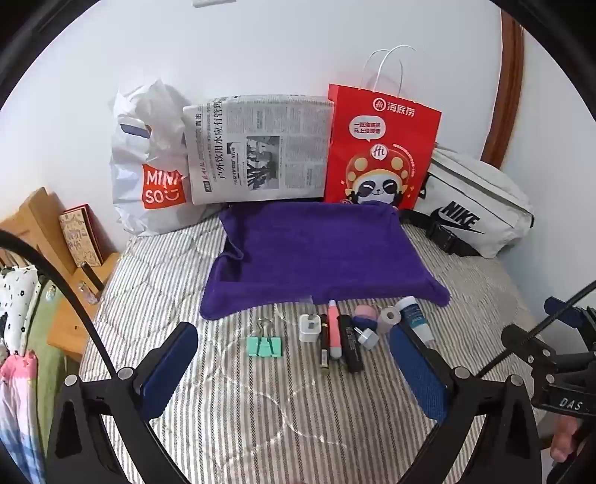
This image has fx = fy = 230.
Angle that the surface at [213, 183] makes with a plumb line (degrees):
40
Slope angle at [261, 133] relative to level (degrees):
83
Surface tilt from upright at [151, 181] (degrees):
28
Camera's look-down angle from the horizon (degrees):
41
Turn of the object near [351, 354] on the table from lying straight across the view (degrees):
81
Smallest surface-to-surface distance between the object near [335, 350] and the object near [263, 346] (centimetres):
6
